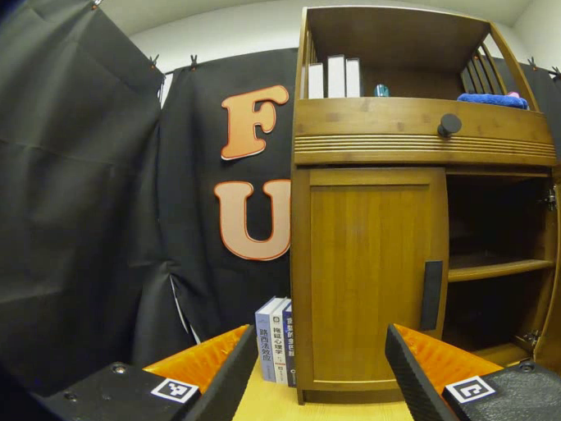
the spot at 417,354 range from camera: 4.0 inches.
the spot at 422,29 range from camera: 21.9 inches.
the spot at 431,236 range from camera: 15.5 inches.
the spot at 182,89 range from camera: 43.6 inches.
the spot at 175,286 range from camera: 40.0 inches.
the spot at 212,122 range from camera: 40.7 inches.
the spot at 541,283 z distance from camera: 13.2 inches.
